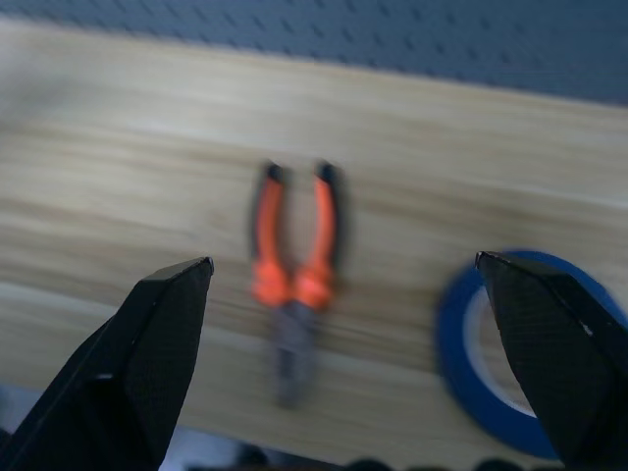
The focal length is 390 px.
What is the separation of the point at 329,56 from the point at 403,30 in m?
0.06

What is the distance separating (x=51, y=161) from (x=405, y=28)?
0.28 meters

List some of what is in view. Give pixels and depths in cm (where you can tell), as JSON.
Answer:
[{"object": "orange-and-black-handled pliers", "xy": [294, 294], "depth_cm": 21.3}, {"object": "white core", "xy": [511, 383]}]

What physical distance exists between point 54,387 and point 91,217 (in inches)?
8.72

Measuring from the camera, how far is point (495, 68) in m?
0.30

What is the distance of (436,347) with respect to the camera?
214 millimetres

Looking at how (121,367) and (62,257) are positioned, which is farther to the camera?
(62,257)

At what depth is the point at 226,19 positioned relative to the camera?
0.31m

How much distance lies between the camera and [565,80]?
29.9 centimetres

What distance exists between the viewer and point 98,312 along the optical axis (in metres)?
0.22

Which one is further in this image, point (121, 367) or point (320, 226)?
point (320, 226)

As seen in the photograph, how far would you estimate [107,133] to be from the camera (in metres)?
0.29

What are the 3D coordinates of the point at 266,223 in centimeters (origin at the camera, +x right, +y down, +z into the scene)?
(-2.6, -0.7, 23.6)

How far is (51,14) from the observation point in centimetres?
33.1

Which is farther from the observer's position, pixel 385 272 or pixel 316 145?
pixel 316 145

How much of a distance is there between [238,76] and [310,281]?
0.20 meters

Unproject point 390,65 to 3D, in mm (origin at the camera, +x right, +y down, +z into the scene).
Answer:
(66, -139, 315)

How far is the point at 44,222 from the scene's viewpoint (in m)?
0.25
